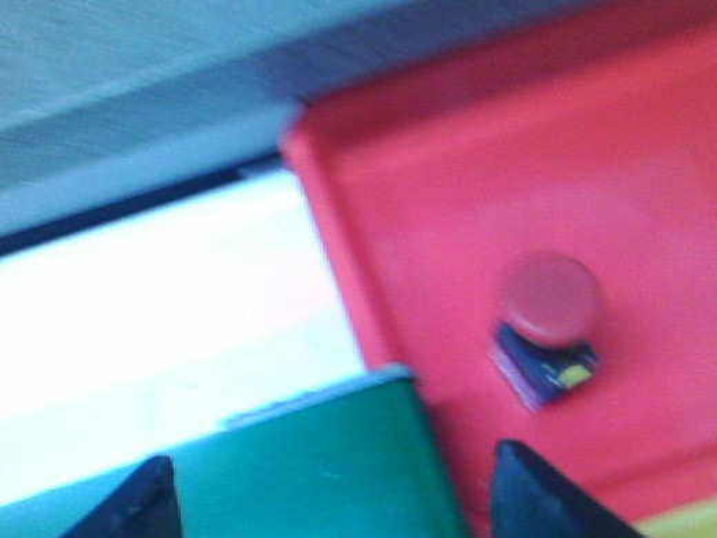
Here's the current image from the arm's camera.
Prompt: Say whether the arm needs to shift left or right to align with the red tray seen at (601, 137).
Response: That's right.

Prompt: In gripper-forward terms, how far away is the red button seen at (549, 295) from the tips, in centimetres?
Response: 15.4 centimetres from the fingertips.

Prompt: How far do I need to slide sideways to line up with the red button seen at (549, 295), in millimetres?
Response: Best guess: 83 millimetres to the right.

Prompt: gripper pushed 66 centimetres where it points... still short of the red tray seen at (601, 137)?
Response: No

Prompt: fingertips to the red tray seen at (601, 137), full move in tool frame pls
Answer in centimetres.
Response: Move 15.0 centimetres to the right, 3.0 centimetres up and 29.9 centimetres forward.

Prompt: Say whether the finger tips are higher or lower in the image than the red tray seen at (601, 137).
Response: In the image, the finger tips appear lower than the red tray seen at (601, 137).

